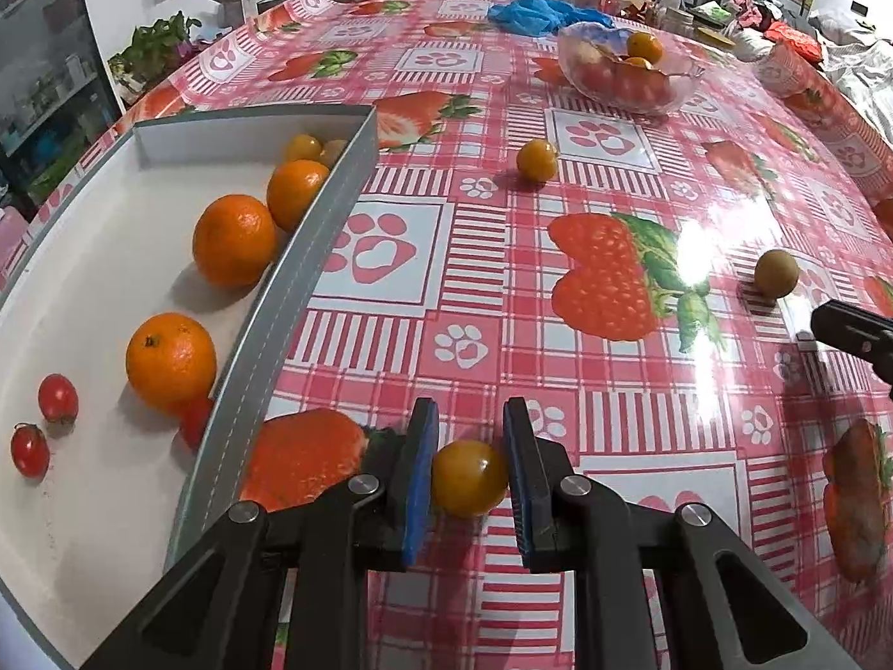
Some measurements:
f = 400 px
Q1. Not the length, the width: how wide is the small orange fruit at x=537, y=160? No need to be exact.
A1. About 2 cm.

Q2. Tell me the distance from the viewpoint to the small orange-yellow fruit at x=470, y=476. No need to be exact.
A2. About 10 cm.

Q3. Distance of the small orange fruit at x=537, y=160 from the lens? No need to be exact.
A3. About 20 cm.

Q4. How far does the camera sit from the white tray? No need to be exact.
A4. About 13 cm.

